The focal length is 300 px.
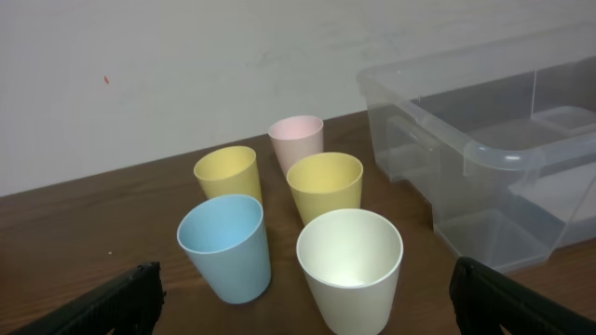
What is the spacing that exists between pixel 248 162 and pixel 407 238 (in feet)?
0.661

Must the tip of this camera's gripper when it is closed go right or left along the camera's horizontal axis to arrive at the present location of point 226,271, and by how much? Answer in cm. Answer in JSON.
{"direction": "left", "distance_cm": 6.1}

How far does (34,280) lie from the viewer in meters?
0.365

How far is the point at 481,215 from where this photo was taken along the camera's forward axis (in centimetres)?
24.0

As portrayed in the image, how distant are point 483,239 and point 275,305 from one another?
194mm

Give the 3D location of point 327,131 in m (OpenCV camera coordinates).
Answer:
(0.054, -0.072, 0.592)

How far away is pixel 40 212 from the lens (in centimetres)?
50.2

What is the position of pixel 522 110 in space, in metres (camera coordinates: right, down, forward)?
(0.356, -0.093, 0.477)

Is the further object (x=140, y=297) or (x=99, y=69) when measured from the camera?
(x=99, y=69)

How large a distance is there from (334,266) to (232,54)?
1.391ft

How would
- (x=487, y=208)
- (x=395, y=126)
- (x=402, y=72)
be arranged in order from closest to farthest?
(x=487, y=208) → (x=395, y=126) → (x=402, y=72)

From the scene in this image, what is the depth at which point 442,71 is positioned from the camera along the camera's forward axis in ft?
1.368

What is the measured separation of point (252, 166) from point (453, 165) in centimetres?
20.3

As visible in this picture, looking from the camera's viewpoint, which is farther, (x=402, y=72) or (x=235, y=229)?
(x=402, y=72)

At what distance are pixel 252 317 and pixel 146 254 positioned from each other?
0.582 feet

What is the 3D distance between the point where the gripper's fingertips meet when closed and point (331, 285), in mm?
111

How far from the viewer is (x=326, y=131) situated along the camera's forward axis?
1.944ft

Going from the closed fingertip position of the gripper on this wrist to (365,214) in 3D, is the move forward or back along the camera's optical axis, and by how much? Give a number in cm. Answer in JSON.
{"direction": "forward", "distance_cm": 15.4}

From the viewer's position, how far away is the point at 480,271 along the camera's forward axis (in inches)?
3.19

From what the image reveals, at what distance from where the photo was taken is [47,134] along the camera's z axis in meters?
0.546

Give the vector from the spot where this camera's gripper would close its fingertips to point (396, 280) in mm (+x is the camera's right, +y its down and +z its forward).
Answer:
(69, 46, 118)

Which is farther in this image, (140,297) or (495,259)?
(495,259)

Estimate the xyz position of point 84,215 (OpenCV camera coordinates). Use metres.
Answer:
(-0.341, 0.074, 0.474)

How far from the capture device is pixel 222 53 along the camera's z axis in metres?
0.536

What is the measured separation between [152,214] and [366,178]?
1.048 feet

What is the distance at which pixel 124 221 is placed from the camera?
1.446ft

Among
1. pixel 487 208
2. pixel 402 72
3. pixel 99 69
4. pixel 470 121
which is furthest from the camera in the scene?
pixel 99 69
